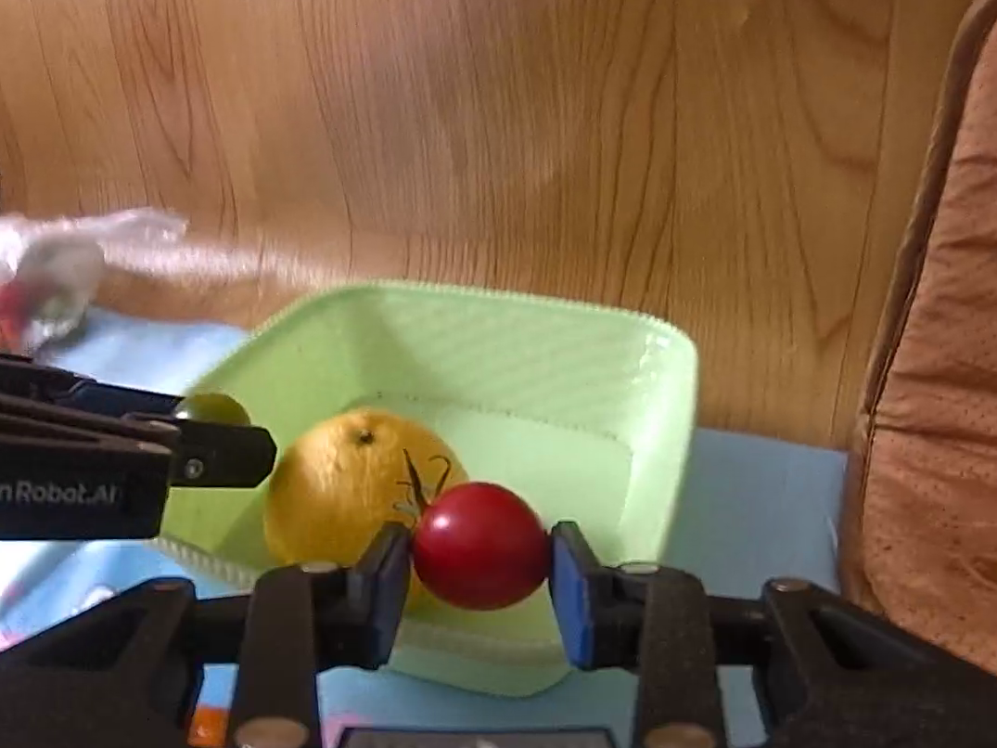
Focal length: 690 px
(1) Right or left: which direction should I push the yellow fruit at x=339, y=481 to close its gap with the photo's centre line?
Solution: right
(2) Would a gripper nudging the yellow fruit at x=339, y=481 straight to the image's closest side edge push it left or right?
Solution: left
